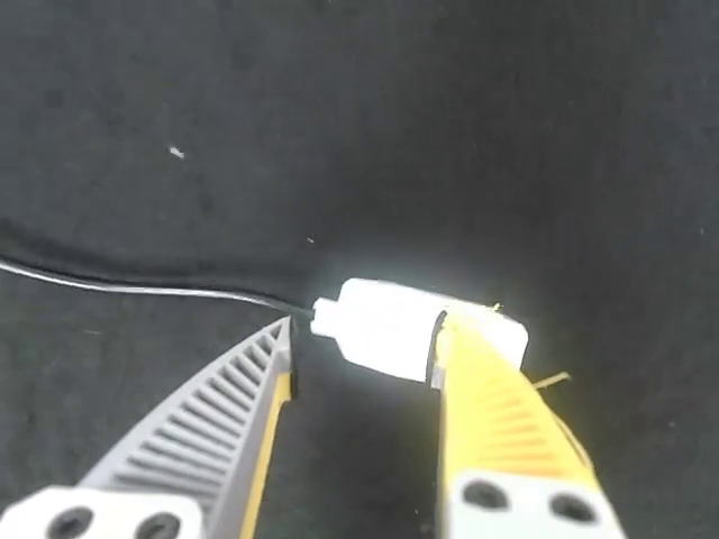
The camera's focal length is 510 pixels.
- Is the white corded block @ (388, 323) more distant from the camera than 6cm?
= Yep.
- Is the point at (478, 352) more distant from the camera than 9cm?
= Yep.
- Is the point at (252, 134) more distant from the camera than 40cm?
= Nope.
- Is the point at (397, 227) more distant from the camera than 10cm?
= Yep.
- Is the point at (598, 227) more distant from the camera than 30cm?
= Nope.
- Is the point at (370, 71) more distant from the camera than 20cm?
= Nope.
